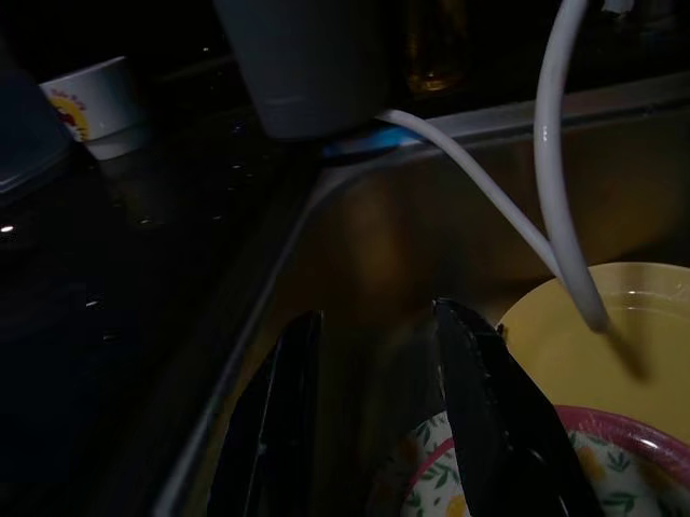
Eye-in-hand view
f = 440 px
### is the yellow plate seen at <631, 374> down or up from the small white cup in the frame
down

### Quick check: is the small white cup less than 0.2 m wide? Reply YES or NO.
YES

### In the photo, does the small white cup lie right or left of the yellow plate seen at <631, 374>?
left

